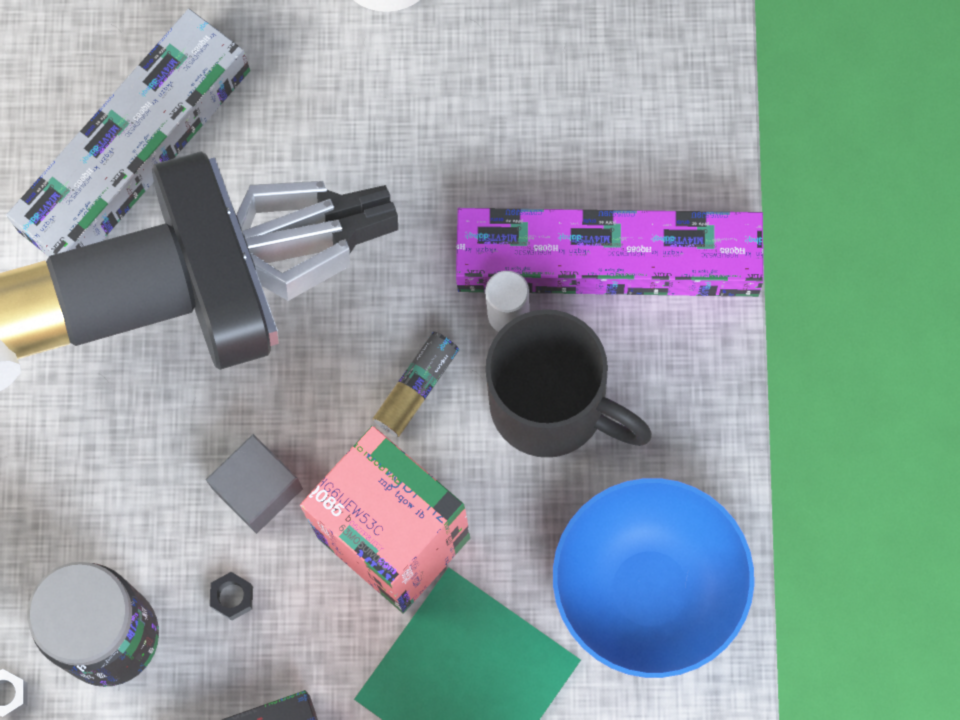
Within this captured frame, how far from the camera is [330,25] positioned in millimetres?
1625

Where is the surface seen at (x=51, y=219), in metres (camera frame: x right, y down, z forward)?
(-0.278, -0.091, 1.554)

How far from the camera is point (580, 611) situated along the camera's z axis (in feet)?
4.927

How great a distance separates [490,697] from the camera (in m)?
1.505

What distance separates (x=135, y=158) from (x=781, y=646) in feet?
3.589

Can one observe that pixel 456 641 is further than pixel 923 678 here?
No

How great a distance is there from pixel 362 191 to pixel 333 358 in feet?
0.454

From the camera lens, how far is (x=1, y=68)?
5.327 feet

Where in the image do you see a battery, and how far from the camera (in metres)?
(416, 384), 1.539 metres

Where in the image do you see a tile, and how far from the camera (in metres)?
(467,662), 1.511 metres

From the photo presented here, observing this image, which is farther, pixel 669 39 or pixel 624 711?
pixel 669 39

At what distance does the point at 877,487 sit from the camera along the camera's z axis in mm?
2459

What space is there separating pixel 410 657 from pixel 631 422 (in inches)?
8.13

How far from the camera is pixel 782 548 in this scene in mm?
2446

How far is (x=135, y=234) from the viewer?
144.2cm

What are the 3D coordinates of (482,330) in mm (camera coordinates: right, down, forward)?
(2, -19, 1568)

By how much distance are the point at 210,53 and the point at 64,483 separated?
0.298 metres

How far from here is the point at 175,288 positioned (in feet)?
4.696

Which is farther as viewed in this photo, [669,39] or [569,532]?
[669,39]
